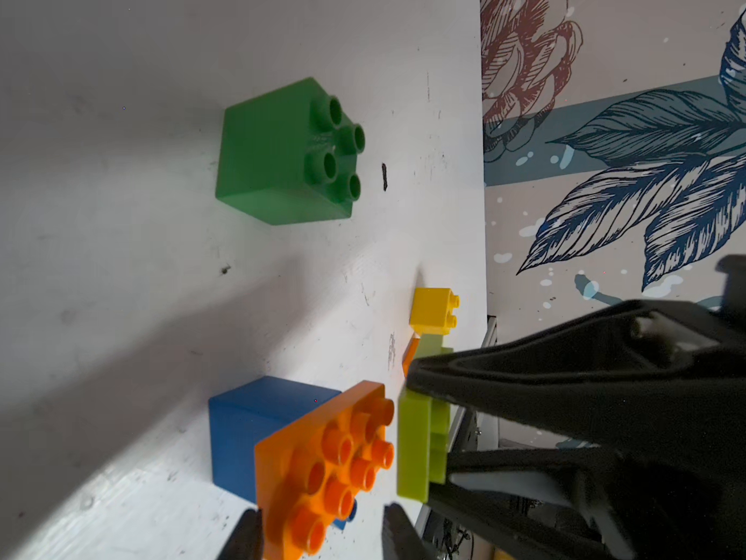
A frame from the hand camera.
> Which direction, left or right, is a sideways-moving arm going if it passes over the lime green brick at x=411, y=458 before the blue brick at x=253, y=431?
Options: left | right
left
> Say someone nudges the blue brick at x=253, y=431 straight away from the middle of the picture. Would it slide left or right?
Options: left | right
left
